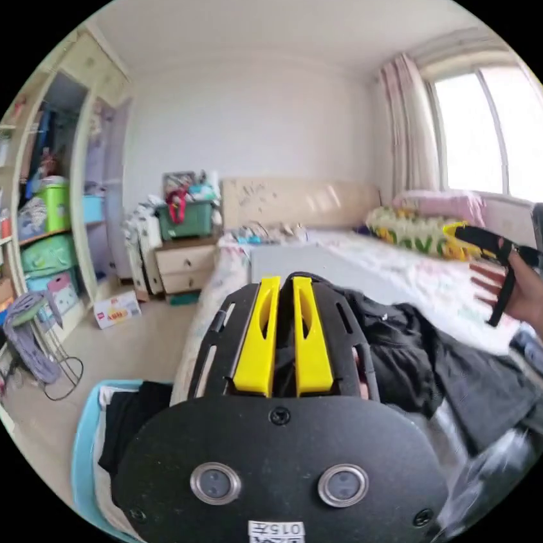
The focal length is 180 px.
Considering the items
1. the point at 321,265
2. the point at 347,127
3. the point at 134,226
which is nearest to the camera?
the point at 321,265

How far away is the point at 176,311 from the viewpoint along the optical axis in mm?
2091

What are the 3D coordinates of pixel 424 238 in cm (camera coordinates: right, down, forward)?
(172.6, -38.8, 158.1)

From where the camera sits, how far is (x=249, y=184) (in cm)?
273.3

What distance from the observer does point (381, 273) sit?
1.116 metres

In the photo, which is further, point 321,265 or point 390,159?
point 390,159

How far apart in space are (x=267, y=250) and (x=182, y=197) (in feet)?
4.735

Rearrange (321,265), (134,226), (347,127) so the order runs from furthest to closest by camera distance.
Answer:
(347,127), (134,226), (321,265)

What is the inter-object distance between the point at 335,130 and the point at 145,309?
4267mm

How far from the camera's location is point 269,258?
5.150ft

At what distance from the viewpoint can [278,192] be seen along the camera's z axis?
2.835 m

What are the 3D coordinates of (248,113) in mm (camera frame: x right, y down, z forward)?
(-430, -2642, 2350)

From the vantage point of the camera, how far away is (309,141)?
2.667m

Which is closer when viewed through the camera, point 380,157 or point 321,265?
point 321,265

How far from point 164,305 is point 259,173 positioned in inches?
97.12

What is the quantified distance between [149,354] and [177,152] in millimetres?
2897

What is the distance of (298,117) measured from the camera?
248.1 cm

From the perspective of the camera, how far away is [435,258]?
147.4cm

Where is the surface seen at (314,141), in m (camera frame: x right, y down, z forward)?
(0.721, -2.301, 2.673)

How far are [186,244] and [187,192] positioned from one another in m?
0.760

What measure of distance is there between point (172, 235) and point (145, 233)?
403 mm

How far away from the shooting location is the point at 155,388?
60.2 cm
